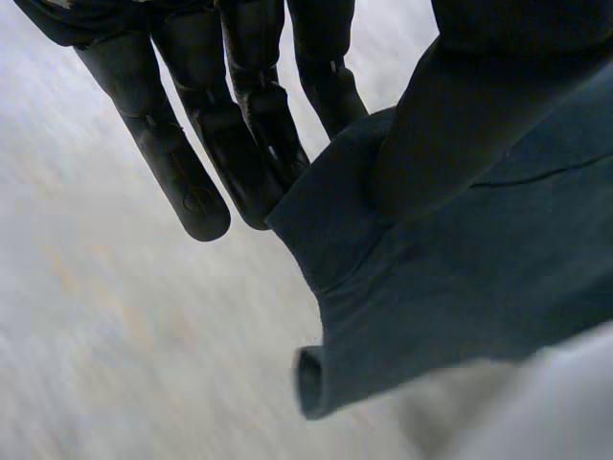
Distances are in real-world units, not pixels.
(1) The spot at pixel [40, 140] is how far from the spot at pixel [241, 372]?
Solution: 510 mm.
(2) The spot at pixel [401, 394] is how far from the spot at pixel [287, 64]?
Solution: 618 mm.
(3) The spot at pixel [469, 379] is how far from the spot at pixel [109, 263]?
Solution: 610 mm.
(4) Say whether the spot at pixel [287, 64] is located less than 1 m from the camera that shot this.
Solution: Yes.
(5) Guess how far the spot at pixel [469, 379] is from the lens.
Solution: 610 mm.
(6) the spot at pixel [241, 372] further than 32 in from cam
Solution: No.
